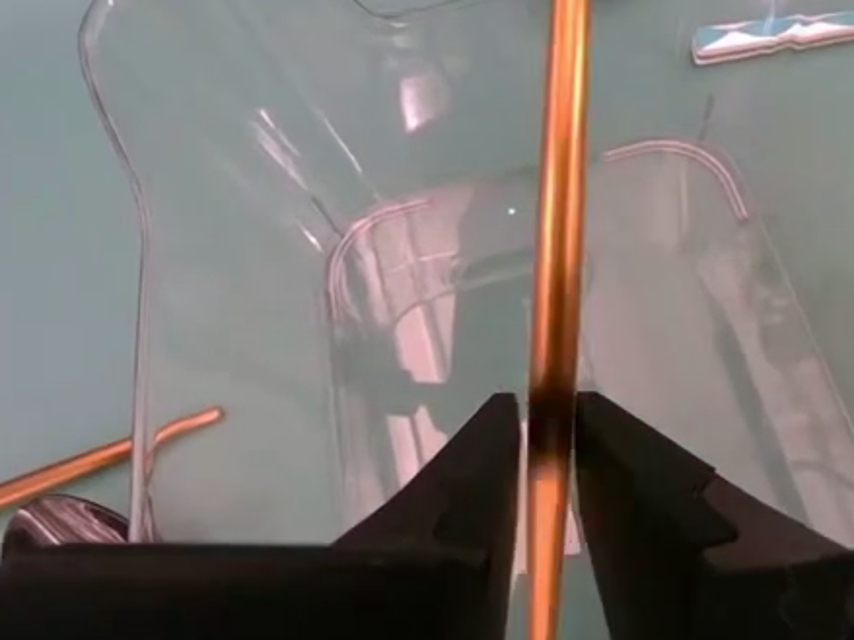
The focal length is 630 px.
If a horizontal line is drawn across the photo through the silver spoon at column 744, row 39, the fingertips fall below it.
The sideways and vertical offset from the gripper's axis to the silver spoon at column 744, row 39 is 9 centimeters right and 7 centimeters up.
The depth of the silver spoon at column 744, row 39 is 24 centimeters.
